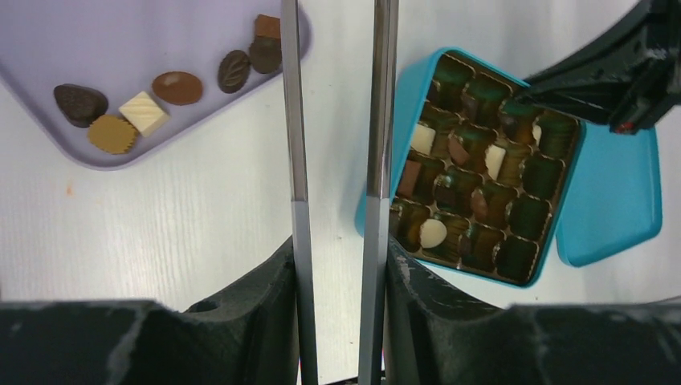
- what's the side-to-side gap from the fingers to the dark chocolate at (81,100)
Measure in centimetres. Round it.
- 19cm to the left
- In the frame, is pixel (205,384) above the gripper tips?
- no
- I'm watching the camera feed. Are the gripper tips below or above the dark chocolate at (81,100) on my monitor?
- below
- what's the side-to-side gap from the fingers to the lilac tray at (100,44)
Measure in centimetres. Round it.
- 18cm to the left
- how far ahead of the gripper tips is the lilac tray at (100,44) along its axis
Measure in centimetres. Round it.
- around 18cm
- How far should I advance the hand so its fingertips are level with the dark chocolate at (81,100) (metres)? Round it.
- around 0.13m
